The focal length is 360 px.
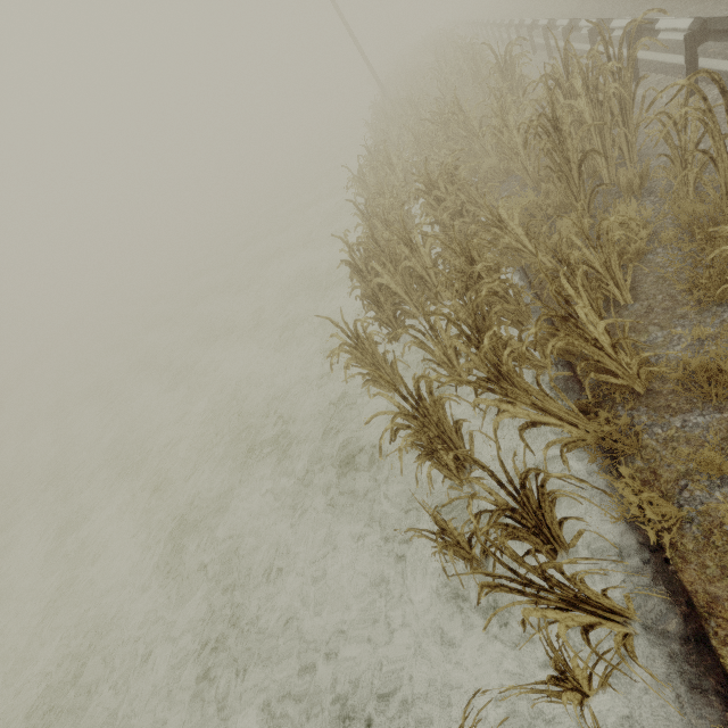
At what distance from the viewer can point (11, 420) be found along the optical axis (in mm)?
29312

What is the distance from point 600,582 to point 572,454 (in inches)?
44.6

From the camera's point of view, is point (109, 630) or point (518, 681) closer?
point (518, 681)

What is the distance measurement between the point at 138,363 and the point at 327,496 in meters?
17.8

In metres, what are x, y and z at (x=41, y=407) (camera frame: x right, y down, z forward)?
(-22.84, 3.10, 25.78)

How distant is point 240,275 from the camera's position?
19047 mm

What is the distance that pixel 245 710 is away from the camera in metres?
3.94

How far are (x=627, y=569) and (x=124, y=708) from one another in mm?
6407

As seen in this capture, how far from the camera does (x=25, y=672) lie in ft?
21.9

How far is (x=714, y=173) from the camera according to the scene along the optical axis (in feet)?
14.9

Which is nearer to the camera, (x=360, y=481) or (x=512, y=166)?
(x=360, y=481)

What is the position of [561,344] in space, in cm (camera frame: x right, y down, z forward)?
(153, -15, 283)

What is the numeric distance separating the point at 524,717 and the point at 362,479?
2.90 meters

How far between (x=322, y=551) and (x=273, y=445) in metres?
2.71

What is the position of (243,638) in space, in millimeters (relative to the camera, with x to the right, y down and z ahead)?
(-1495, 3423, 4535)

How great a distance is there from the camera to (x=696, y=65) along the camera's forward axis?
18.4 ft

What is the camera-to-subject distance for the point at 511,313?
15.7 ft

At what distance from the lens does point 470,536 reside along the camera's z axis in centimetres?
307

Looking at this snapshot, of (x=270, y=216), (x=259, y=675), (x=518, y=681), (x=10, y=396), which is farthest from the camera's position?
(x=10, y=396)

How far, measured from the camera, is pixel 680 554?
256 cm

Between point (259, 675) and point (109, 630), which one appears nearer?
point (259, 675)

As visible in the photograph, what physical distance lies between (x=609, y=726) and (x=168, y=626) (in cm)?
563

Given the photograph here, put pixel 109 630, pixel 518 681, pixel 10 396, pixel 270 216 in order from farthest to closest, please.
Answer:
pixel 10 396
pixel 270 216
pixel 109 630
pixel 518 681
